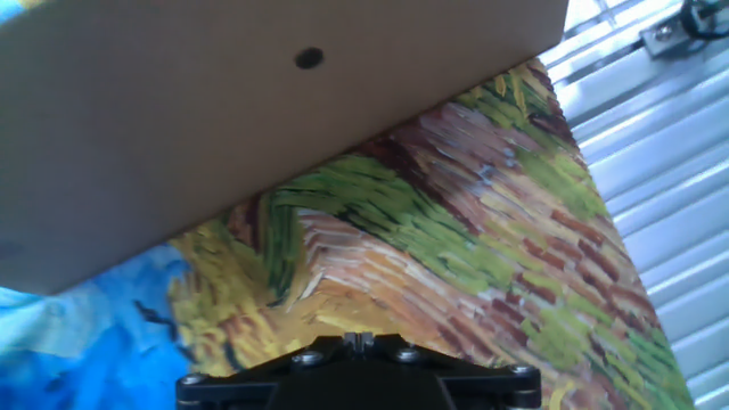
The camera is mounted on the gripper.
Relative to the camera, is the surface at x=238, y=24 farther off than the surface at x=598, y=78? nope
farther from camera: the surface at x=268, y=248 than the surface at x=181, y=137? yep
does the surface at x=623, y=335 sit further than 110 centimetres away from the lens nope
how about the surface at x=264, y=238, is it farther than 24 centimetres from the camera yep
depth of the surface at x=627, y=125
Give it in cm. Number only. 51.1
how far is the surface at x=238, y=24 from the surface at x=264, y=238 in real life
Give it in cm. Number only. 24.0
